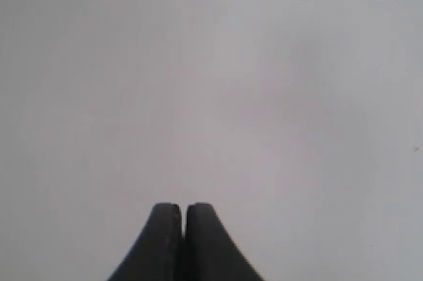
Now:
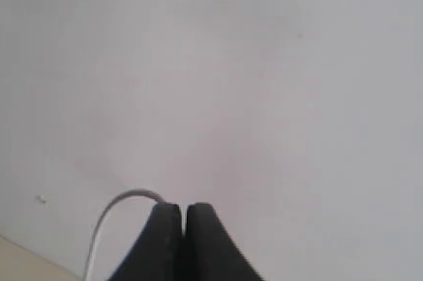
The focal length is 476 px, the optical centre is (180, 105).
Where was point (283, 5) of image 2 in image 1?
[399, 105]
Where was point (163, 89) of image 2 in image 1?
[251, 204]
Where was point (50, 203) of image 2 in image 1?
out of view
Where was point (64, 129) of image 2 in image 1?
hidden
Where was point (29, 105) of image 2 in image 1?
[100, 219]
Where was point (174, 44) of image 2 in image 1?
[264, 152]
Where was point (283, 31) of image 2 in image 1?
[401, 136]
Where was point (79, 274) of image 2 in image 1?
out of view
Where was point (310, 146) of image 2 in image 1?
out of view
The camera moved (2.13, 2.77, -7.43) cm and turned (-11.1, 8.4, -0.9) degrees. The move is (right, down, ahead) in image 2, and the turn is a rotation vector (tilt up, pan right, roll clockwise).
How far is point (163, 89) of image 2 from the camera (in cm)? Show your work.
Same point in image 1: (251, 204)
Lens distortion: small
Corrected for the turn = (251, 204) rotated by (11.1, -8.4, 0.9) degrees = (179, 110)
Disparity in y = 110 - 89 = 21 px
Pixels from centre = 110 - 105 = 5 px
Depth = (focal length × move down - pixels from centre × move ahead) / disparity = (476 × 2.77 - 5 × (-7.43)) / 21 = (1318.52 - (-37.15)) / 21 = 1355.67 / 21 = 64.6 cm
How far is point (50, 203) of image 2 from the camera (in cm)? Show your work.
Same point in image 1: out of view, so can't triangulate
Depth ≈ 79.7 cm
